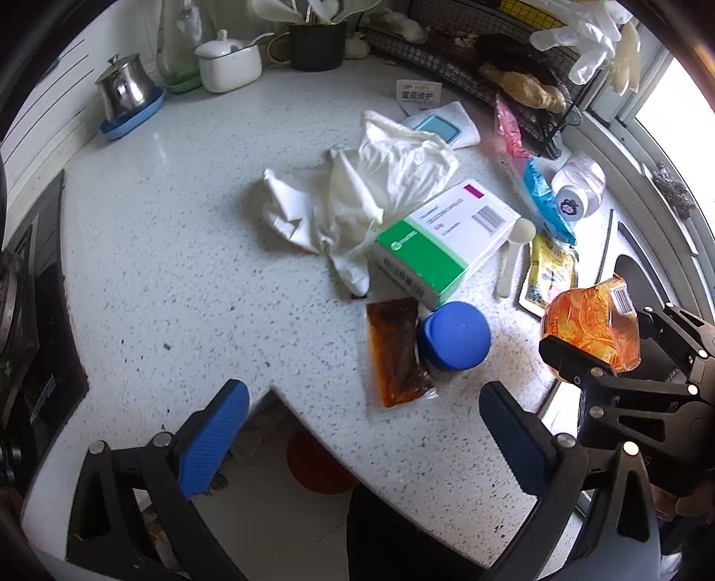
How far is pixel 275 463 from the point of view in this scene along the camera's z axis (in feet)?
2.521

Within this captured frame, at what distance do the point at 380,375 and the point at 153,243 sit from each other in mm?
208

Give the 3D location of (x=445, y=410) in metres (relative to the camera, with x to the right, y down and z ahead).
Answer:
(0.054, 0.071, 0.157)

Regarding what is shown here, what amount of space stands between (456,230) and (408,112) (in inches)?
7.75

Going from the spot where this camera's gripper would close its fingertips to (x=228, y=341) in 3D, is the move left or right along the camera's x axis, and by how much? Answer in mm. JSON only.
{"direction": "left", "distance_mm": 85}

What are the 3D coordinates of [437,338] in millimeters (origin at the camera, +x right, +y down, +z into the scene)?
(45, 23, 154)

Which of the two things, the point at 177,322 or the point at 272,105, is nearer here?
the point at 177,322

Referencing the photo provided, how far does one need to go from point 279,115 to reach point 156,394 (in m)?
0.294

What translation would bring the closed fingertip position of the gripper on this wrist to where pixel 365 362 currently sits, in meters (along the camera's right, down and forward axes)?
(0.003, 0.004, 0.033)

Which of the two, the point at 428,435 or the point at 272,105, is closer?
the point at 428,435

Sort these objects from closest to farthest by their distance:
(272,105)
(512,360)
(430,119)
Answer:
1. (512,360)
2. (430,119)
3. (272,105)

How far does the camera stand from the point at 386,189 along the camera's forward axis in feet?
0.584

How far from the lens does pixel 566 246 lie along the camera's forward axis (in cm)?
21.9

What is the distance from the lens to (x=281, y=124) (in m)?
0.238

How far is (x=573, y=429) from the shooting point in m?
0.159

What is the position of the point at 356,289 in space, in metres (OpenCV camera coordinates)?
(-0.003, -0.006, 0.170)

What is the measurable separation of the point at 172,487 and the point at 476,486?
0.175 meters

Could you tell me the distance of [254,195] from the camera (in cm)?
20.0

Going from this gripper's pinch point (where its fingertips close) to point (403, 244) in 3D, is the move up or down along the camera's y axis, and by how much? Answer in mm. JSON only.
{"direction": "up", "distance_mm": 69}

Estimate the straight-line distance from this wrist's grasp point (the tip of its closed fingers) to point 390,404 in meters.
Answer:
0.038

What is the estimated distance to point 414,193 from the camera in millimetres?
180

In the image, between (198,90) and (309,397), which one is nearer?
(309,397)

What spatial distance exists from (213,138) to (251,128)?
4.4 centimetres

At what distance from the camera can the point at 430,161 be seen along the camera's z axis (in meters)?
0.180

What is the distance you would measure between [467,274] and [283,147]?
0.199 m

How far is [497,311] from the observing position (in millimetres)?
186

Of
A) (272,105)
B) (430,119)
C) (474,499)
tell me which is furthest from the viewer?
(272,105)
